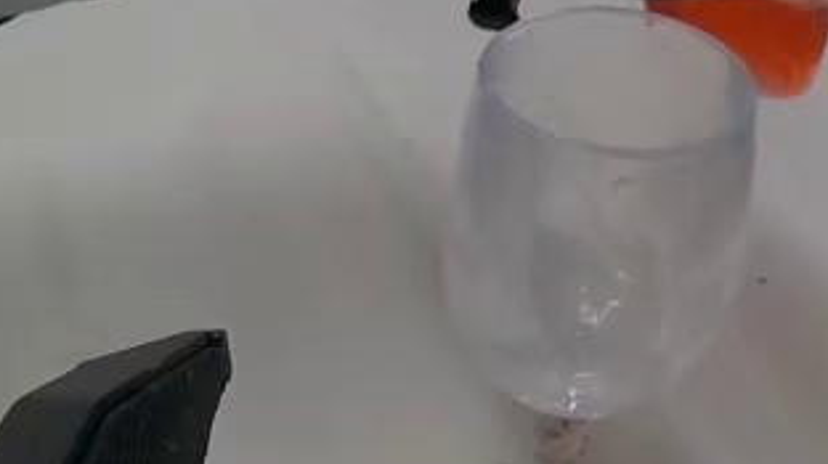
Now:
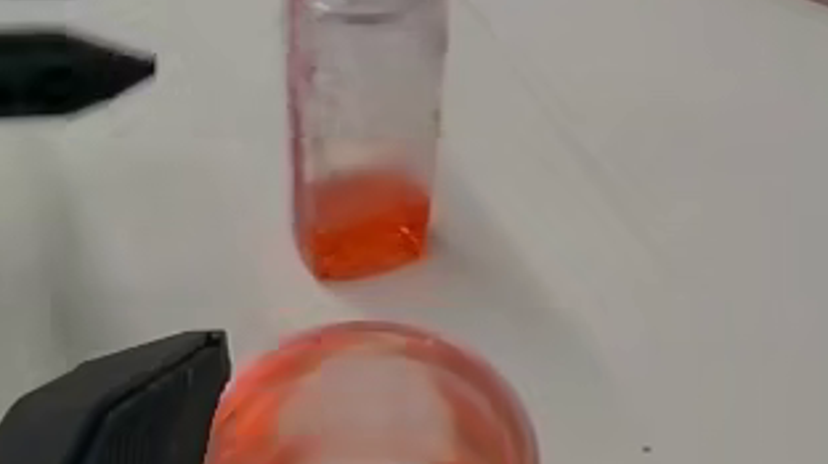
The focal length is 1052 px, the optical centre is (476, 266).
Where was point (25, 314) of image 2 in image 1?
[192, 164]
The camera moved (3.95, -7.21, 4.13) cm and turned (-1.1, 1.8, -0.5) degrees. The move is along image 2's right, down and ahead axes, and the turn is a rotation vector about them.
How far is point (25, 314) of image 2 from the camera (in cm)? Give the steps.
In image 1: (192, 164)
Lens distortion: small
With the camera's turn undone = (192, 164) rotated by (1.1, -1.8, 0.5) degrees = (157, 140)
Parallax in y = 140 - 314 = -174 px
Pixels from centre = 140 - 266 = -126 px
Depth = (focal length * move down - pixels from centre * move ahead) / parallax = (1052 * (-7.21) - (-126) * 4.13) / (-174) = (-7584.92 - (-520.38)) / (-174) = -7064.54 / (-174) = 40.6 cm
